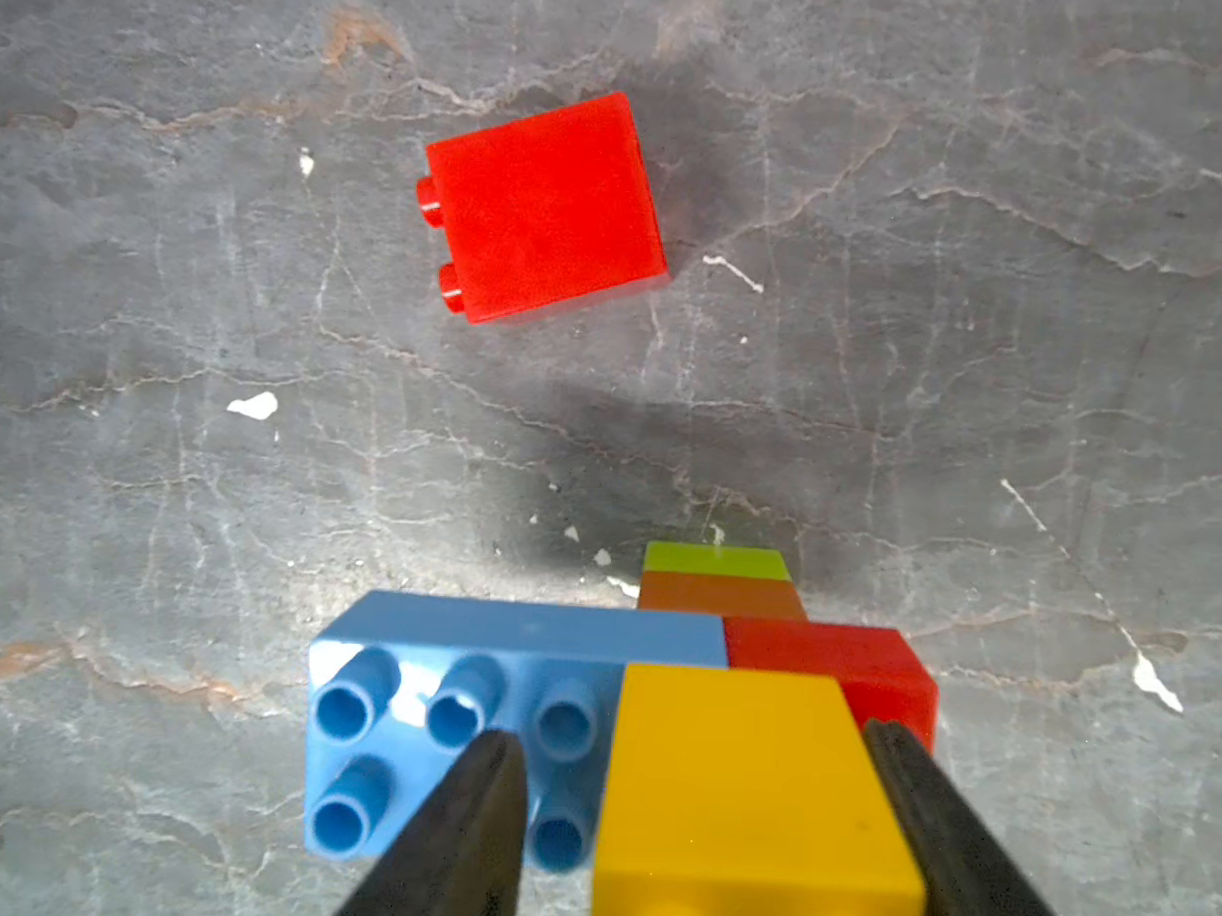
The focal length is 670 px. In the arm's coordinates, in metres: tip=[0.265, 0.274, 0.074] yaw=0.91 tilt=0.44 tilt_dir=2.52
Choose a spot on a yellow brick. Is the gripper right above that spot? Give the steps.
Yellow brick: pixel (758, 877)
Where the gripper would land: (694, 760)
Offset right in the image ≈ 0.006 m
Offset up in the image ≈ 0.006 m, after correcting for the viewing angle (in raw pixels, the point is below the landing spot)
Image right, in the arm's axes = (cos(yaw), sin(yaw)) = (cos(0.91), sin(0.91)) = (0.614, 0.790)
Image up, in the arm's axes = (-sin(yaw), cos(yaw)) = (-0.790, 0.614)
Move = offset right * image right + offset up * image up = 0.006 * (0.614, 0.790) + 0.006 * (-0.790, 0.614) = (-0.001, 0.008) m
Target = tip + move = (0.265, 0.274) + (-0.001, 0.008) = (0.264, 0.282) m
Distance to move = sqrt((-0.001)^2 + 0.008^2) = 0.008 m
Lined up (within 0.02 m)? 0.008 < 0.02, so yes
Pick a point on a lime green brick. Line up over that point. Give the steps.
Lime green brick: pixel (672, 557)
Where the gripper would land: (694, 760)
Offset right in the image ≈ -0.006 m
Offset up in the image ≈ 0.011 m
Image right, in the arm's axes = (cos(yaw), sin(yaw)) = (cos(0.91), sin(0.91)) = (0.614, 0.790)
Image up, in the arm's axes = (-sin(yaw), cos(yaw)) = (-0.790, 0.614)
Move = offset right * image right + offset up * image up = -0.006 * (0.614, 0.790) + 0.011 * (-0.790, 0.614) = (-0.012, 0.002) m
Target = tip + move = (0.265, 0.274) + (-0.012, 0.002) = (0.253, 0.276) m
Distance to move = sqrt((-0.012)^2 + 0.002^2) = 0.012 m
Lined up before the move (within 0.02 m)? 0.012 < 0.02, so yes
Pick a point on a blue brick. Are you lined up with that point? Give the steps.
Blue brick: pixel (426, 669)
Where the gripper would land: (694, 760)
Offset right in the image ≈ -0.042 m
Offset up in the image ≈ 0.008 m
Image right, in the arm's axes = (cos(yaw), sin(yaw)) = (cos(0.91), sin(0.91)) = (0.614, 0.790)
Image up, in the arm's axes = (-sin(yaw), cos(yaw)) = (-0.790, 0.614)
Move = offset right * image right + offset up * image up = -0.042 * (0.614, 0.790) + 0.008 * (-0.790, 0.614) = (-0.032, -0.028) m
Target = tip + move = (0.265, 0.274) + (-0.032, -0.028) = (0.233, 0.246) m
Distance to move = sqrt((-0.032)^2 + (-0.028)^2) = 0.043 m
Lined up (within 0.02 m)? 0.043 >= 0.02, so no
